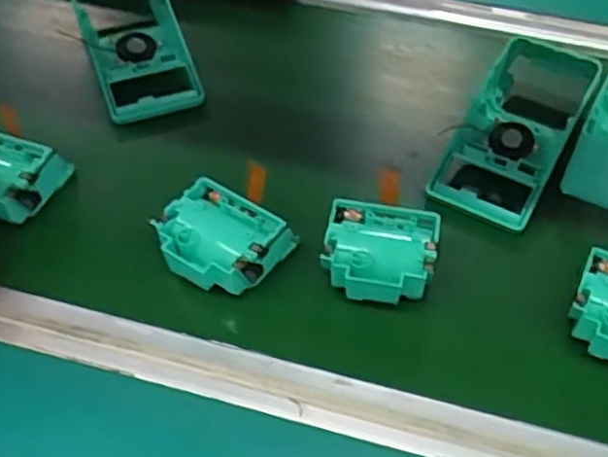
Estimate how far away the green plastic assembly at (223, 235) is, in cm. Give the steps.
Edge pixels: (180, 196), (261, 281)
Actual size ≈ 8.2 cm
Size in the image = √((261 − 180)² + (281 − 196)²) = 117 px
Focal length ≈ 700 px
Distance = focal length × actual size / size in the image = 700 × 8.2 / 117 = 49.1 cm
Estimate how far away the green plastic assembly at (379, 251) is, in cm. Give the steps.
Edge pixels: (322, 242), (436, 259)
Actual size ≈ 7.8 cm
Size in the image = √((436 − 322)² + (259 − 242)²) = 115 px
Distance = focal length × actual size / size in the image = 700 × 7.8 / 115 = 47.5 cm
